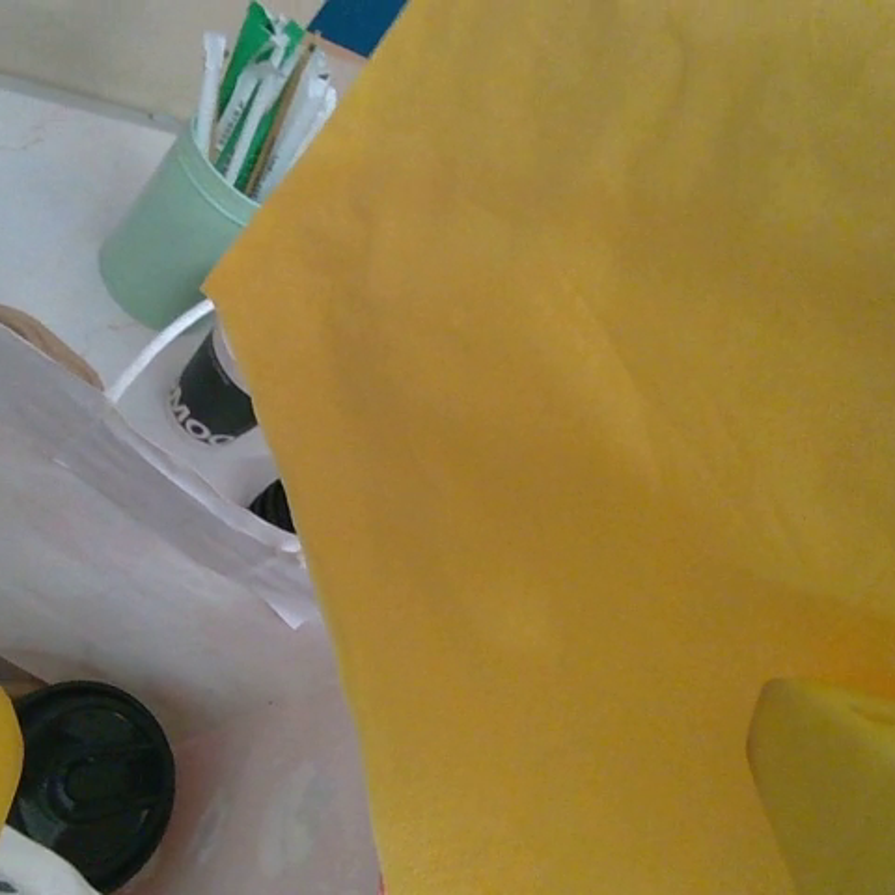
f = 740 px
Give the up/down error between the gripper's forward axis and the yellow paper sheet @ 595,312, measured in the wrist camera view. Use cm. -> Up: 3.6 cm.
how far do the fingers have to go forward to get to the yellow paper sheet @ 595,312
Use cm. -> 6.2 cm.
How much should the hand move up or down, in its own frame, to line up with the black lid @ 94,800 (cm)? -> Down: 19.1 cm.
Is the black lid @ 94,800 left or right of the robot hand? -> Left.
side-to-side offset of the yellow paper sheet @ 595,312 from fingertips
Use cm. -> Right: 3.9 cm.
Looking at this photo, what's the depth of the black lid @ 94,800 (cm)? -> 30.2 cm.
